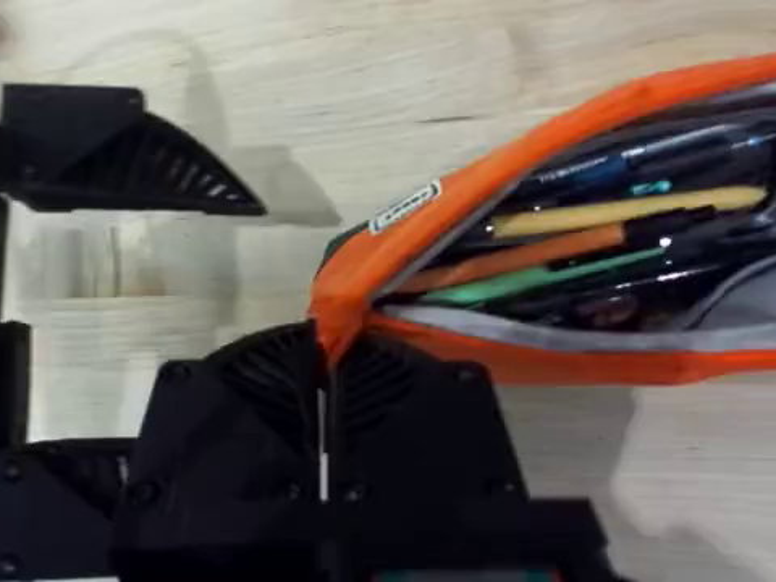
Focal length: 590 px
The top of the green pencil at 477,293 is 7.1 cm above the table.
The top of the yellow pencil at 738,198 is 6.3 cm above the table.
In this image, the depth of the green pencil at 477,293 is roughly 24.2 cm.
